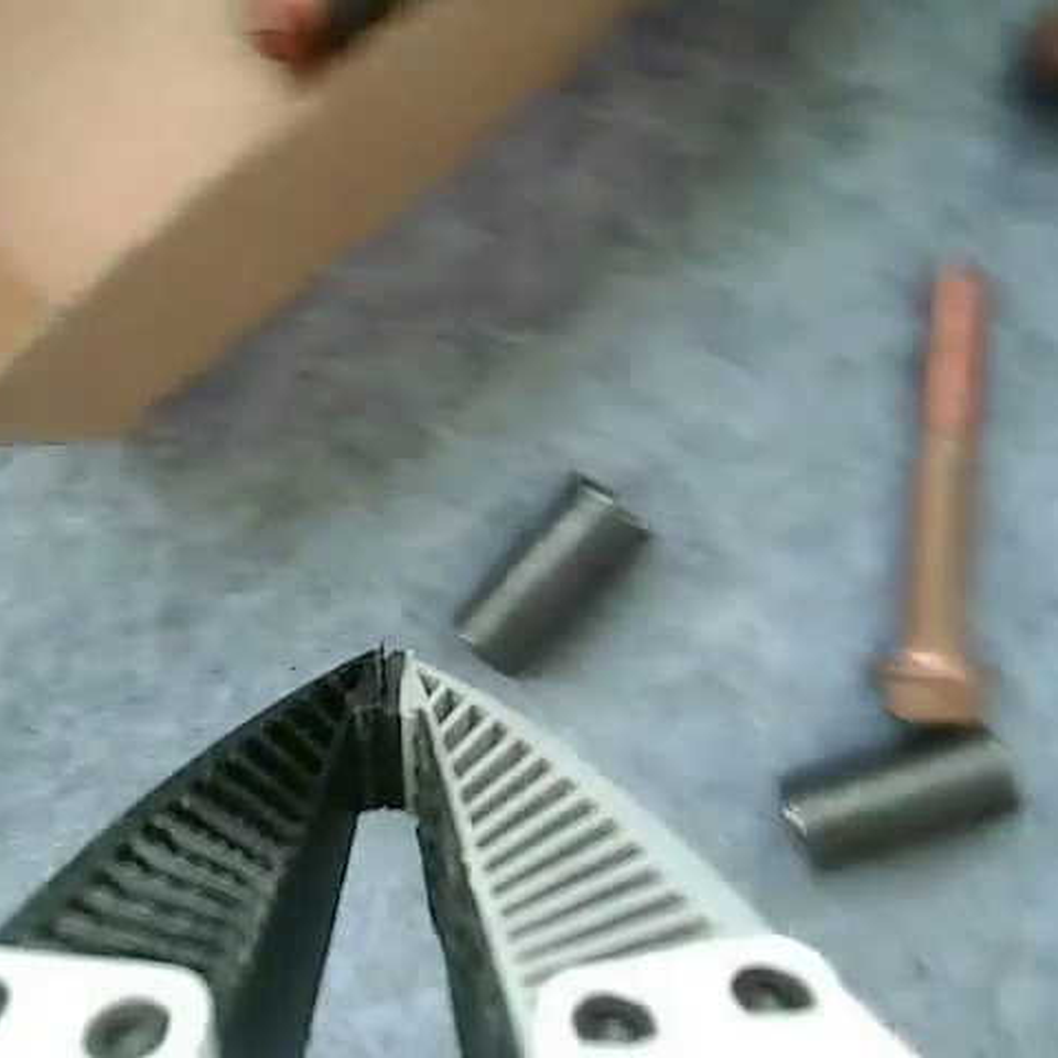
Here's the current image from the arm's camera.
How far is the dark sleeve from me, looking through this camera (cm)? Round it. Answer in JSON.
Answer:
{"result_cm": 16}
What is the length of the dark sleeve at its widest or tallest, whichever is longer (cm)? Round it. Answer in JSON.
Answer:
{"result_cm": 3}
